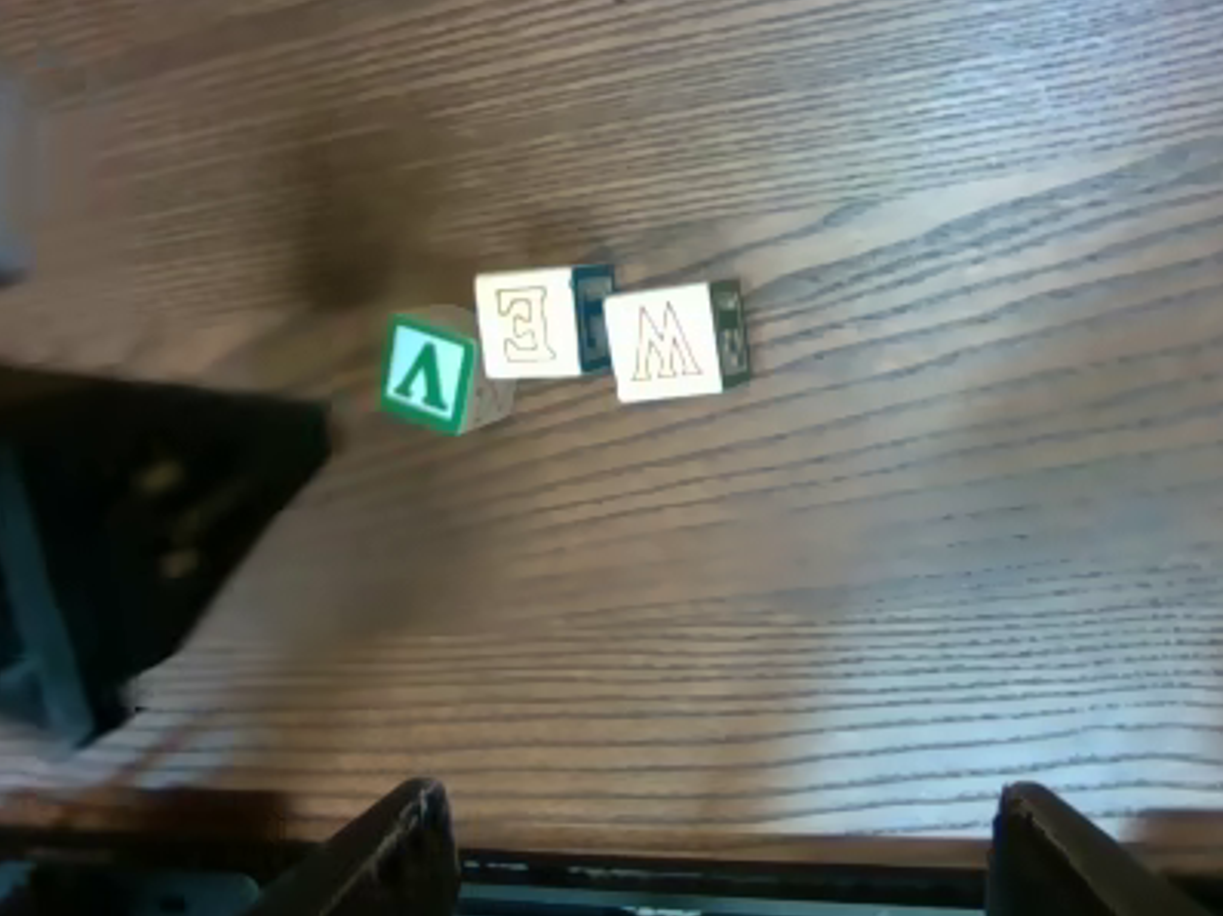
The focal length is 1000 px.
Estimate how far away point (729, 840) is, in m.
0.33
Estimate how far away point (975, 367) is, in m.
0.28
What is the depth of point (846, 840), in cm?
32.1
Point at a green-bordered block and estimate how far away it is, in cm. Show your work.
Location: (440, 394)
Endpoints: (442, 433), (458, 308)
Span in pixels = √((458 − 442)² + (433 − 308)²) = 126 px
True span ≈ 3.8 cm
Depth = focal length × true span / span in pixels = 1000 × 3.8 / 126 = 30.2 cm
